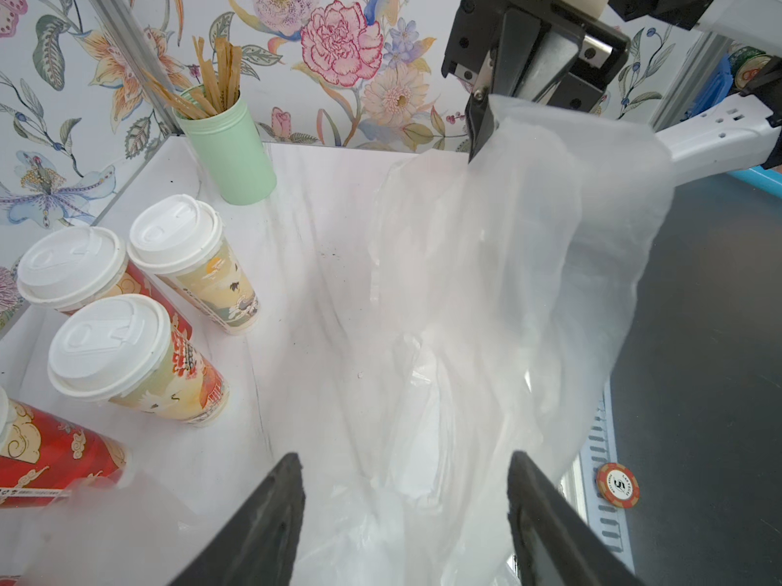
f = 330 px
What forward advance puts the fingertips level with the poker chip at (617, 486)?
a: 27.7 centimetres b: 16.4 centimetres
b
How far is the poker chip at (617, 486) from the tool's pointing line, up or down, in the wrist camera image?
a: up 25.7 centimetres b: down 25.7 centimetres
b
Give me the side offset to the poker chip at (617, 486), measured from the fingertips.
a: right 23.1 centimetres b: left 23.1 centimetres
a
